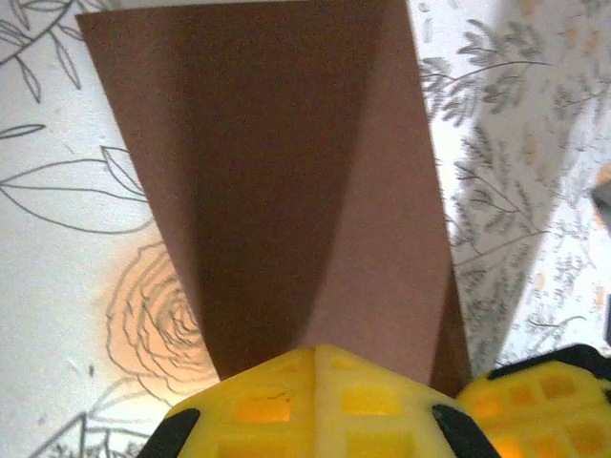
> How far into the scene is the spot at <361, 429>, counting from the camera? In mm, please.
59 mm
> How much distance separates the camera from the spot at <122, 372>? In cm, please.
7.6 cm
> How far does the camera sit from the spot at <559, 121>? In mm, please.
186 mm
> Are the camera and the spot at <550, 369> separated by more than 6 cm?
Yep
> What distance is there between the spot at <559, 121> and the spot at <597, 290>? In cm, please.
12.3 cm
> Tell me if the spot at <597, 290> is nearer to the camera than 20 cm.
Nope
